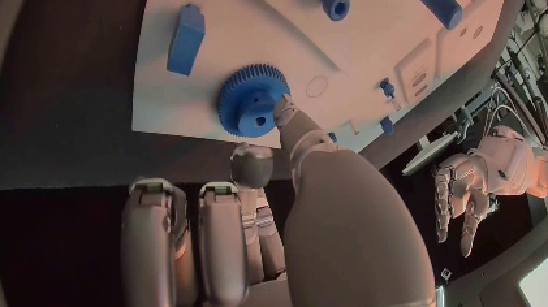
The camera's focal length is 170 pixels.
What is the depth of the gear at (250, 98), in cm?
11.5
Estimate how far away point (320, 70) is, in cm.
14.0
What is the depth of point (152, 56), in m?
0.073
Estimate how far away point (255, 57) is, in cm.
10.7
